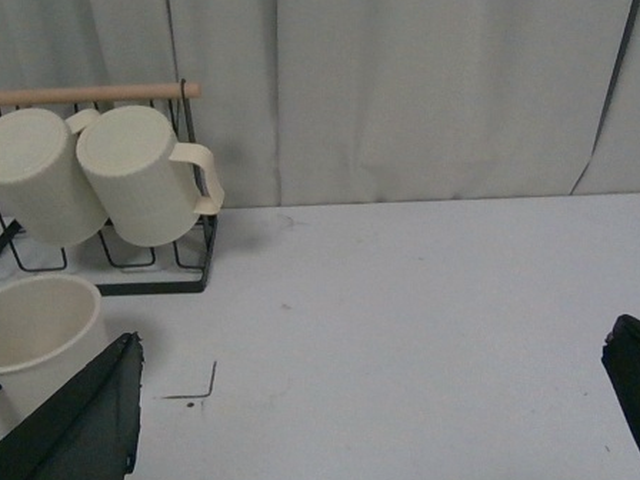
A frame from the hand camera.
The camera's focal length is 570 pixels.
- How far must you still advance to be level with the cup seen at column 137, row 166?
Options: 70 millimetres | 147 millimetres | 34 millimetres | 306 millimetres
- 306 millimetres
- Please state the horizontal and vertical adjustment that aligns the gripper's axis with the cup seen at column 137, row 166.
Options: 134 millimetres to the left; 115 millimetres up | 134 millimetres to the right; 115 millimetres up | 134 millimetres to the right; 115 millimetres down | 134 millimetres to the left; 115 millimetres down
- 134 millimetres to the left; 115 millimetres down
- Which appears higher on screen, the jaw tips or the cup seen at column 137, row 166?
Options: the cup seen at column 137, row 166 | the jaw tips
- the cup seen at column 137, row 166
